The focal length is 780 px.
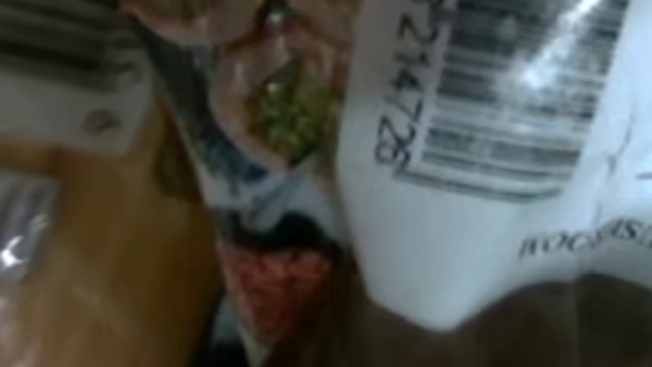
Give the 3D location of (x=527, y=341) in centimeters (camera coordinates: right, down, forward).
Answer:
(1.8, 1.4, 6.9)

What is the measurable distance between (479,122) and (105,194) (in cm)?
3.7

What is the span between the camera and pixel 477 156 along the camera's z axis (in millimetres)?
62

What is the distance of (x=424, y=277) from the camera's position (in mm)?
67

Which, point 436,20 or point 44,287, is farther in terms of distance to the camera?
point 44,287

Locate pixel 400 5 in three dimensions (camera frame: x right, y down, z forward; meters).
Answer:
(0.006, -0.014, 0.060)

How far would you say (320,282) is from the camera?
71 mm

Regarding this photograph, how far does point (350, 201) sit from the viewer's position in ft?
0.22

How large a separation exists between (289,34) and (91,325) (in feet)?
0.12

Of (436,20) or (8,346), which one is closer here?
(436,20)

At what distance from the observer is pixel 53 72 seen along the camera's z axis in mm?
73

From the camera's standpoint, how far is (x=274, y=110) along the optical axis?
0.07 m

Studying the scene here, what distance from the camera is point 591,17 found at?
0.06 metres

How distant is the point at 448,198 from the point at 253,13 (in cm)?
2.2

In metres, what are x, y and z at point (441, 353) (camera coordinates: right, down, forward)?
(0.010, 0.015, 0.070)

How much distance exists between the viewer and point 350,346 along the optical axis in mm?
72

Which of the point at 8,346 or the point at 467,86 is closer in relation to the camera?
the point at 467,86

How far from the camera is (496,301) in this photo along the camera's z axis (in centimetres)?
6.8

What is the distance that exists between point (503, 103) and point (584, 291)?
0.02 m
